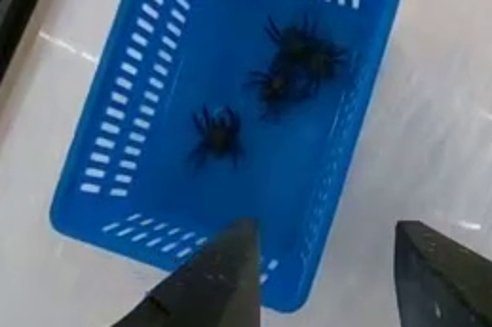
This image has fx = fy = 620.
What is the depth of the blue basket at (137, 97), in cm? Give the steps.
Actual span: about 11.4 cm
Opposite edges: (102, 52), (358, 137)
Span in pixels = sqrt((358 - 102)^2 + (137 - 52)^2) = 270 px
Distance = focal length * actual span / span in pixels = 620 * 11.4 / 270 = 26.2 cm
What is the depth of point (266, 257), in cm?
29.0
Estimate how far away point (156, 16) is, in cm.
28.7
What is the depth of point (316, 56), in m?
0.30
